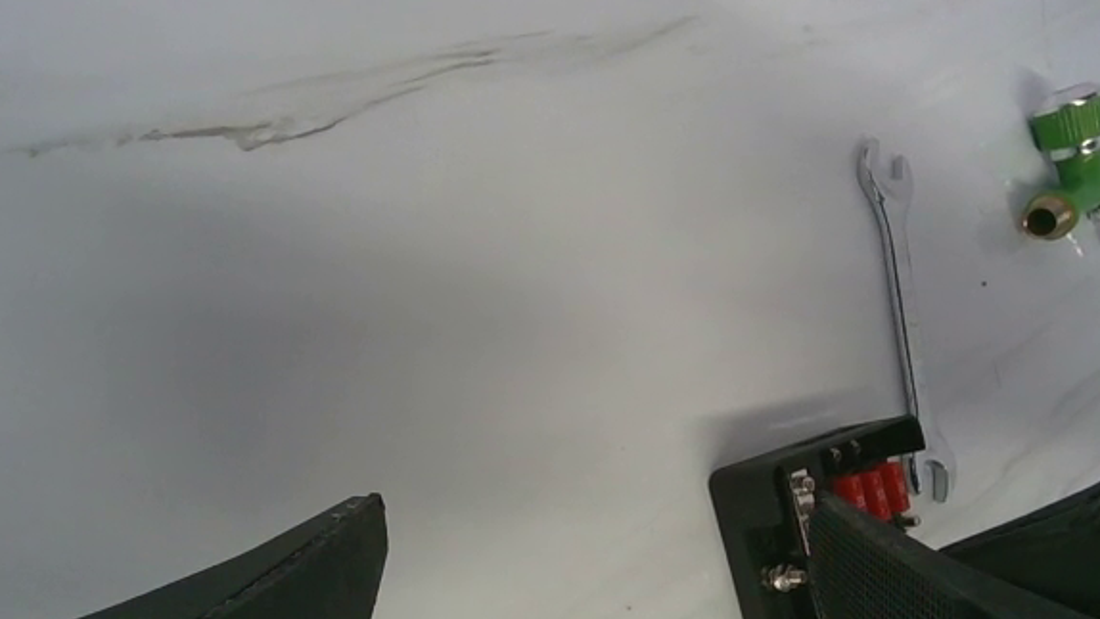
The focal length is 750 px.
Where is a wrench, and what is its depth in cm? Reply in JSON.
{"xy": [888, 186], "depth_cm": 35.8}
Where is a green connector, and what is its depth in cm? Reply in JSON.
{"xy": [1070, 125], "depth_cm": 42.7}
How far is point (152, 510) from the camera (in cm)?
18.4
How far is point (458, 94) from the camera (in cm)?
24.6
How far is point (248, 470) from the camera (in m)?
0.197
